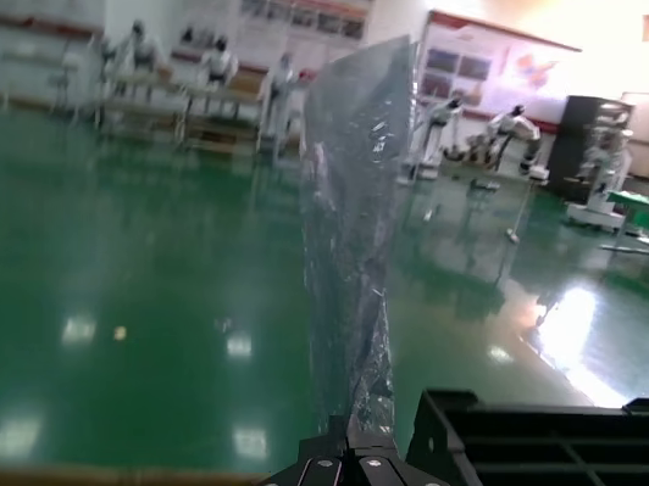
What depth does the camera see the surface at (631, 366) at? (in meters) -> Approximately 2.67 meters
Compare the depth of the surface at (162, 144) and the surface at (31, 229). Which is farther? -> The surface at (162, 144)
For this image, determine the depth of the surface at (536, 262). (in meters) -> Approximately 4.38 meters
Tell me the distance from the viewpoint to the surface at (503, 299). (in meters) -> Approximately 3.32 meters
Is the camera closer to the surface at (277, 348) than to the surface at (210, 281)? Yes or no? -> Yes
